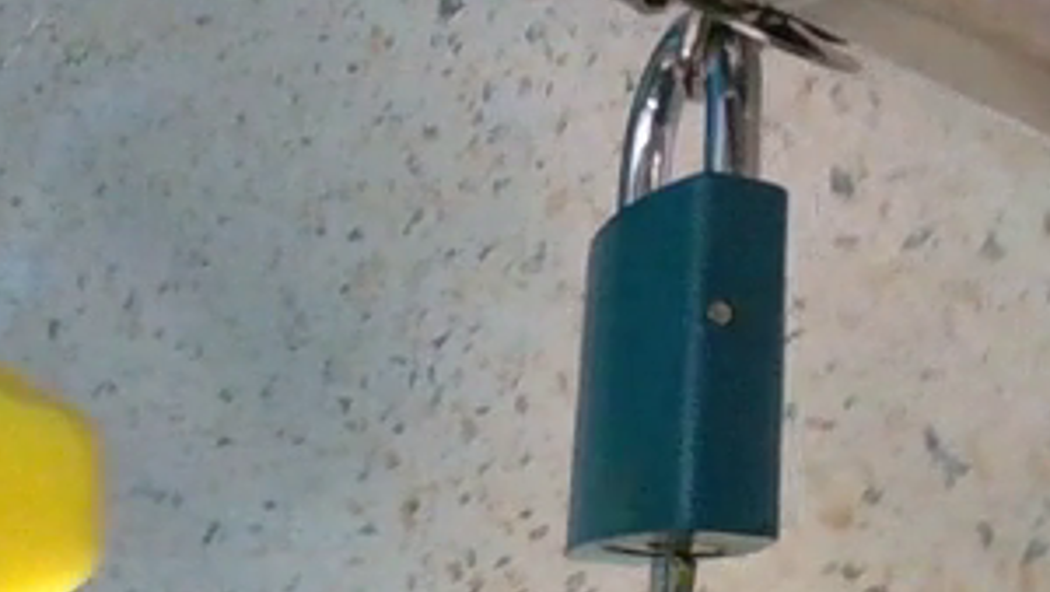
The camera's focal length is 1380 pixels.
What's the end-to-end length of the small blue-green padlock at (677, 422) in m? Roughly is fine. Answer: 0.04 meters
